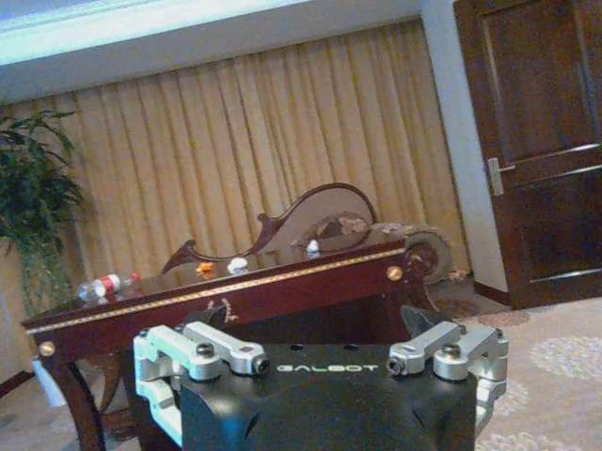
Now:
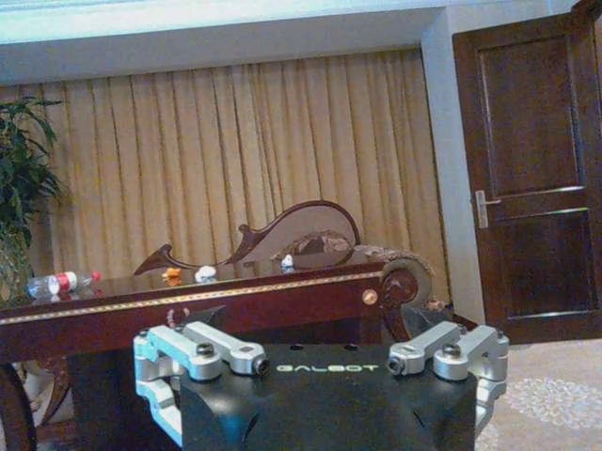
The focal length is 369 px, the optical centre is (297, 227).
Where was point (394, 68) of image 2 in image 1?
[396, 42]
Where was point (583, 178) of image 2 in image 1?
[598, 135]
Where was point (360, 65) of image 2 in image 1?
[361, 43]
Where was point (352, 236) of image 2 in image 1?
[368, 215]
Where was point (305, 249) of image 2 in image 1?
[324, 232]
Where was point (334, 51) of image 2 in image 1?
[334, 31]
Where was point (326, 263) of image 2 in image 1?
[347, 245]
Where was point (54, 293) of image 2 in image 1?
[101, 296]
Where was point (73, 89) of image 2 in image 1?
[84, 98]
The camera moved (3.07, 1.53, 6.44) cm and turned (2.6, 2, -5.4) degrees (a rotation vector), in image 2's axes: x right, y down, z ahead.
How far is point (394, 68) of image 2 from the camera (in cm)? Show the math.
Same point in image 1: (396, 42)
Lens distortion: small
Without the rotation = (396, 42) rotated by (-2.6, -2, 5.4) degrees = (396, 73)
Parallax in y = 73 - 68 = 5 px, too small to triangulate
Depth by eye ≈ 323.1 cm
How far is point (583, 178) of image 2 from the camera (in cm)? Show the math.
Same point in image 1: (598, 135)
Lens distortion: small
Without the rotation = (598, 135) rotated by (-2.6, -2, 5.4) degrees = (581, 182)
Parallax in y = 182 - 178 = 4 px, too small to triangulate
Depth by eye ≈ 220.4 cm
